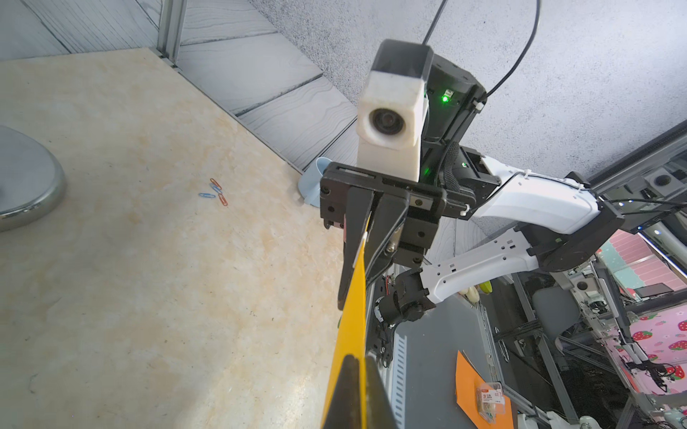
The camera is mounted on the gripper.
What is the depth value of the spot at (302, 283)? about 48.6 centimeters
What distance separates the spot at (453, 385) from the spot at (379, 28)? about 81.9 centimeters
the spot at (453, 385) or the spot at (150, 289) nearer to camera the spot at (150, 289)
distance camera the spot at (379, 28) about 52.5 centimeters
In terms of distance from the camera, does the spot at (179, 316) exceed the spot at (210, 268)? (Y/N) N
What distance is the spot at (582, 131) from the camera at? about 55.9 centimeters
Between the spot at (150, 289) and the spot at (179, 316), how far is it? about 5.1 centimeters
